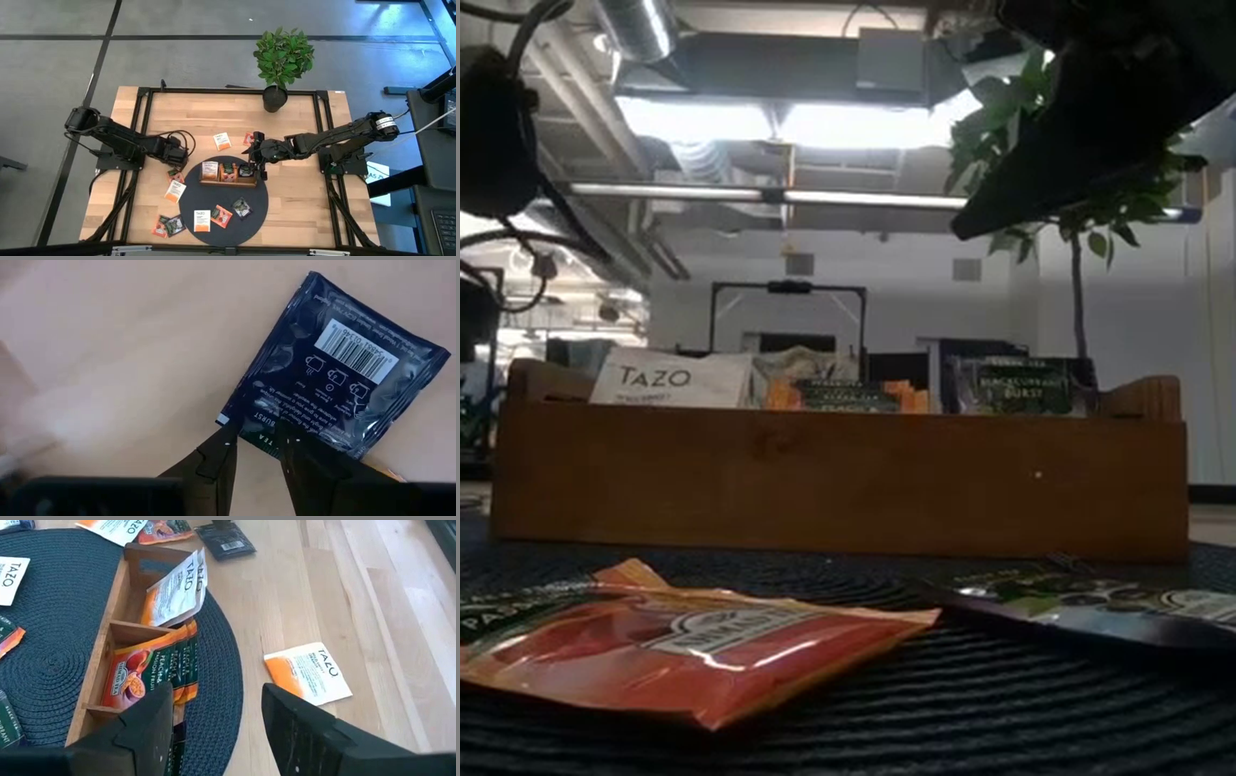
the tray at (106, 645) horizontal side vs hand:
left
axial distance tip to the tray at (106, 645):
12cm
